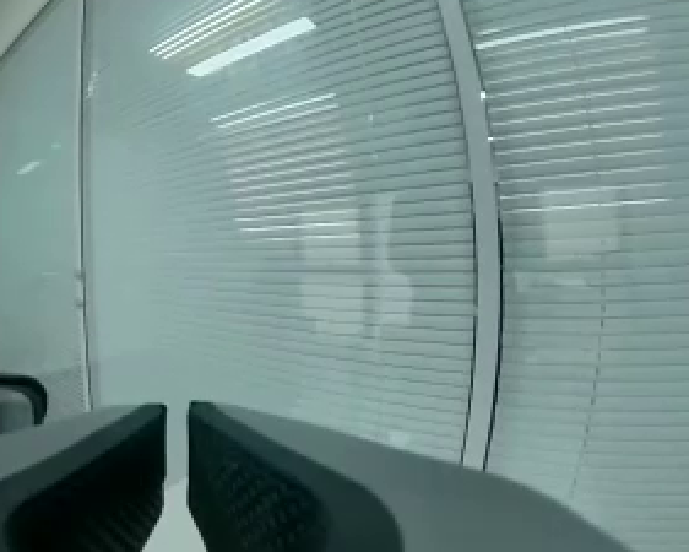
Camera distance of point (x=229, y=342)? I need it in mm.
802 millimeters or so.
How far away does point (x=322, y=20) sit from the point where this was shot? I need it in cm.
I'd estimate 64.3 centimeters.
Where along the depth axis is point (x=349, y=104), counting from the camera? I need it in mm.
Its depth is about 654 millimeters.
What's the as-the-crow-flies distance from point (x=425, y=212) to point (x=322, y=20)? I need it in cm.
Approximately 41.4 centimeters.
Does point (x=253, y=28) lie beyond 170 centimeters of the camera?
No.
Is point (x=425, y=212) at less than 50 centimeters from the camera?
No.
